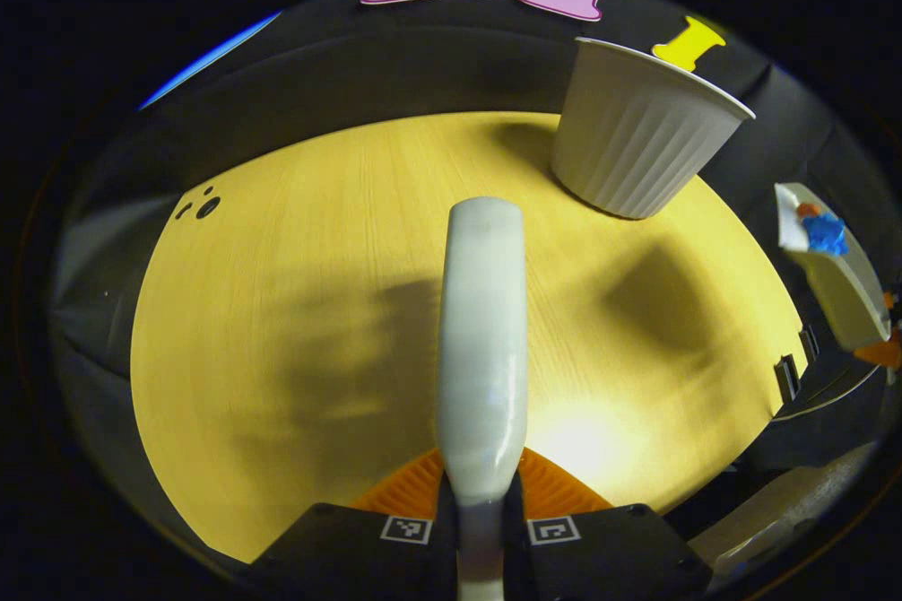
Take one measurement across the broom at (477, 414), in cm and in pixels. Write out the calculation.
Actual size ~ 3.1 cm
Opposite edges: (436, 414), (526, 416)
Size in pixels = sqrt((526 - 436)**2 + (416 - 414)**2) = 90 px
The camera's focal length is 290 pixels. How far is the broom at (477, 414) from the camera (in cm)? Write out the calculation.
Depth = focal length * actual size / size in pixels = 290 * 3.1 / 90 = 10.0 cm
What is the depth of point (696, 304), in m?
0.218
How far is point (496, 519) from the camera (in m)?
0.081
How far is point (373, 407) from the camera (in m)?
0.165
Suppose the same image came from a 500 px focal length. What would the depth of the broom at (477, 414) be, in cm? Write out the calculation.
Depth = focal length * actual size / size in pixels = 500 * 3.1 / 90 = 17.2 cm
